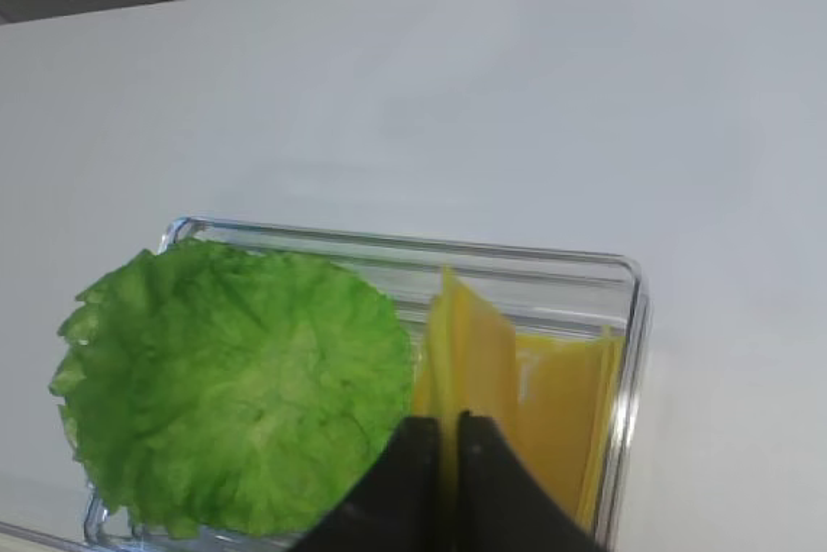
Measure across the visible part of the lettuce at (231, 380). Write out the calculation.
True span ~ 11.1 cm
Opposite edges: (212, 525), (248, 254)
Apparent span = sqrt((248 - 212)**2 + (525 - 254)**2) = 273 px
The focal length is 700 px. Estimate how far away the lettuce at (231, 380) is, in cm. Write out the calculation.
Depth = focal length * true span / apparent span = 700 * 11.1 / 273 = 28.5 cm
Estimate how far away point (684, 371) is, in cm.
27.7
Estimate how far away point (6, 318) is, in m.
0.416
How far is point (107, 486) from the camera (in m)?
0.264
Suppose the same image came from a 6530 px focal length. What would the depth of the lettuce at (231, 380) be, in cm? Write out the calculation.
Depth = focal length * true span / apparent span = 6530 * 11.1 / 273 = 265.5 cm
